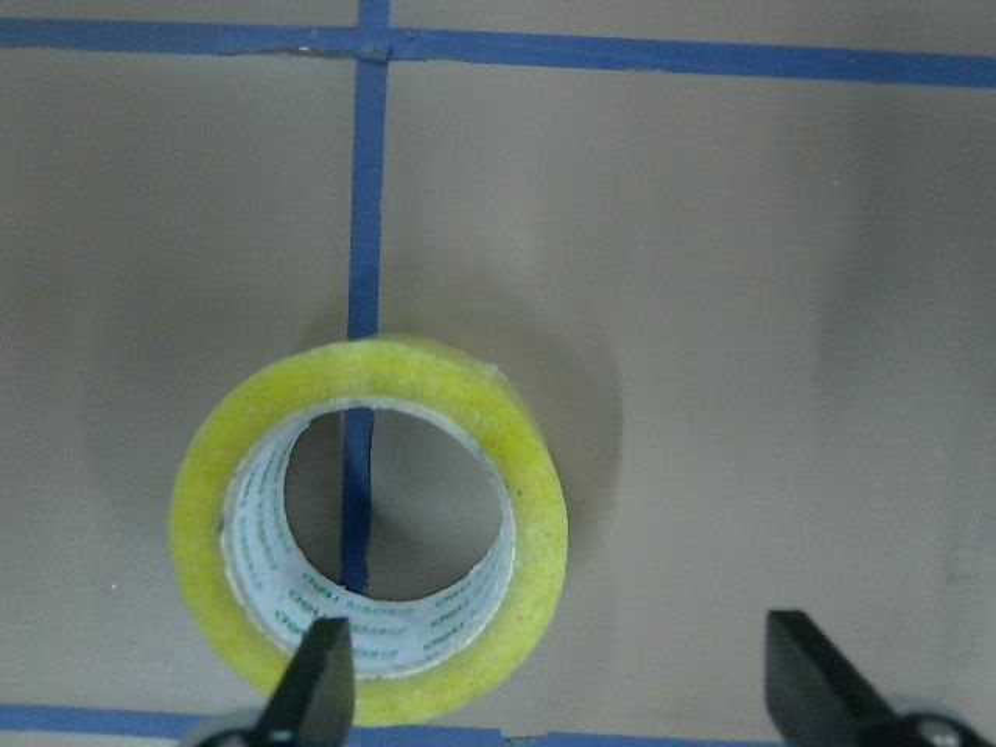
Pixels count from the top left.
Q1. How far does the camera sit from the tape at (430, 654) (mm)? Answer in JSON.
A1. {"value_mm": 209}

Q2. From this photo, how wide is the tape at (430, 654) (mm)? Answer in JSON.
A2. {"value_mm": 108}

